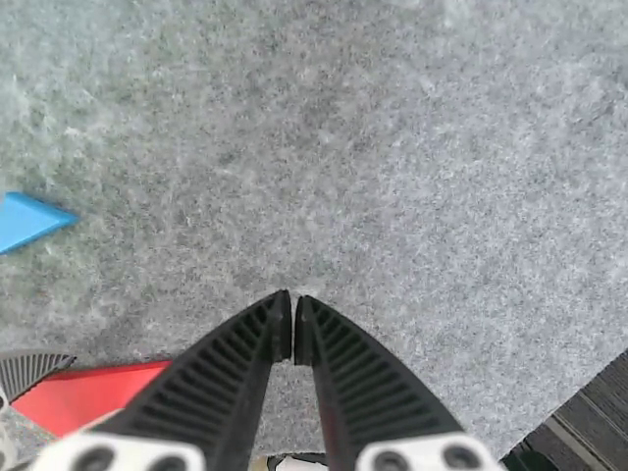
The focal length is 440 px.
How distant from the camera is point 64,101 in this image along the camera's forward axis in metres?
0.212

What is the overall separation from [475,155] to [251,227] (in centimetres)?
11.4

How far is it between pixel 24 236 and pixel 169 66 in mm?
107

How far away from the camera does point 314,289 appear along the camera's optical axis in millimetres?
223

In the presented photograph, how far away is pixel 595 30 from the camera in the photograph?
0.206 meters

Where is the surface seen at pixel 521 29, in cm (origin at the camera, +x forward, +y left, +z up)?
(20.7, -9.2, 9.6)

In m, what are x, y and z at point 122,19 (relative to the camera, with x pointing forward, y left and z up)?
(0.208, 0.094, 0.102)

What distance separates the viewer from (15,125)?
214 mm

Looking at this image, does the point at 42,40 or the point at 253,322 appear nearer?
the point at 253,322

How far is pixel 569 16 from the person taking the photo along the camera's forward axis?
0.674 ft

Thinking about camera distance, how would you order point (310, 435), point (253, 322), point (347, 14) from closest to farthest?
point (253, 322)
point (347, 14)
point (310, 435)

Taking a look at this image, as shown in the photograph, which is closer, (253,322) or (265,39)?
(253,322)

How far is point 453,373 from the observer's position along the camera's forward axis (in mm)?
228

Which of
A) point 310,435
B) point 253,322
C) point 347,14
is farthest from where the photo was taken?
point 310,435

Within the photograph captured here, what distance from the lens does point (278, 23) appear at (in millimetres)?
208

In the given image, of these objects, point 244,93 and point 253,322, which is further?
point 244,93

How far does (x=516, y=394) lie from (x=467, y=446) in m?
0.175

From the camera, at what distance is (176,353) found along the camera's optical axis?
0.228 meters

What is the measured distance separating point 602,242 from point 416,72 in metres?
0.124

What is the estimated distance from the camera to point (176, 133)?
21.4cm

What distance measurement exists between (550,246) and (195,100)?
187 mm

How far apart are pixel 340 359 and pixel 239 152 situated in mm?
138

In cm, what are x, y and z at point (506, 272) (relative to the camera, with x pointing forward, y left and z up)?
(22.1, -9.1, -1.8)
